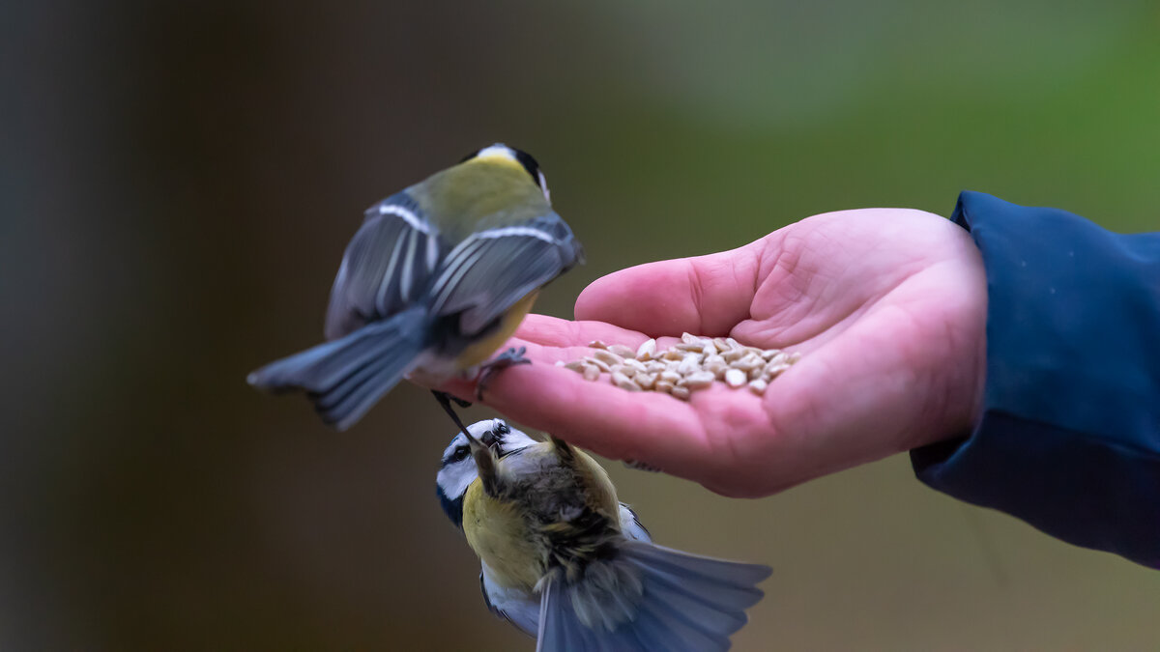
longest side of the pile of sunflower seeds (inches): 2.8
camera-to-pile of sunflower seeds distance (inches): 10.6
